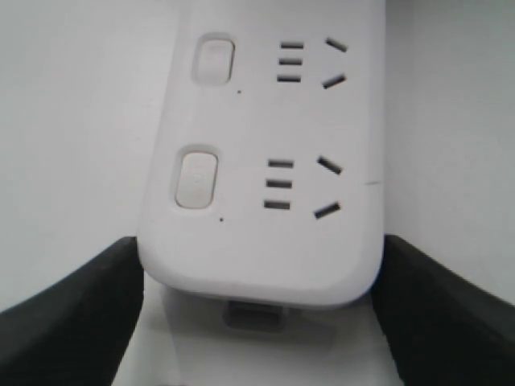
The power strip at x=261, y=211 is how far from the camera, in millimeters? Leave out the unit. 112
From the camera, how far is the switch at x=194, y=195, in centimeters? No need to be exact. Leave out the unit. 12
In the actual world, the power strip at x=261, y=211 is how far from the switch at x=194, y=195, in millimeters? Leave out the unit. 21
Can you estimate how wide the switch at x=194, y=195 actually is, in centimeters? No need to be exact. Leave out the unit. 1
